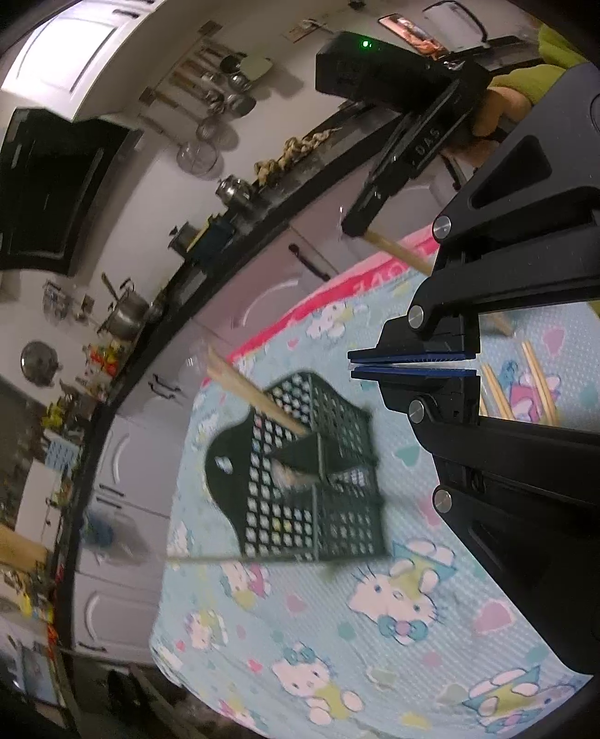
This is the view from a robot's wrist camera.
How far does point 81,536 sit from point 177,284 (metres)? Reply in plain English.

The real-world distance between point 177,284 and point 81,536 is approximately 1.265m.

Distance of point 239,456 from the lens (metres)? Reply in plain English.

Looking through the camera, point 239,456 is about 0.258m away.

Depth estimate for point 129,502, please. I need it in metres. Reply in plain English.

The distance between the lens and point 129,502 is 1.066m.

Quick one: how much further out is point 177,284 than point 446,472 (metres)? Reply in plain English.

The depth offset of point 177,284 relative to point 446,472 is 1.203m.

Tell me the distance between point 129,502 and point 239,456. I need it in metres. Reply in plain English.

Straight-line distance, point 129,502 to point 239,456: 1.209m.

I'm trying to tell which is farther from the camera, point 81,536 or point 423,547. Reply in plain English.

For point 81,536 versus point 423,547, the deeper object is point 81,536.

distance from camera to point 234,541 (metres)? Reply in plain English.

The camera sees point 234,541 at a depth of 0.376m.

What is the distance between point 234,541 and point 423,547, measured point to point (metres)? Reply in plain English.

Point 423,547 lies at a distance from point 234,541 of about 0.291m.

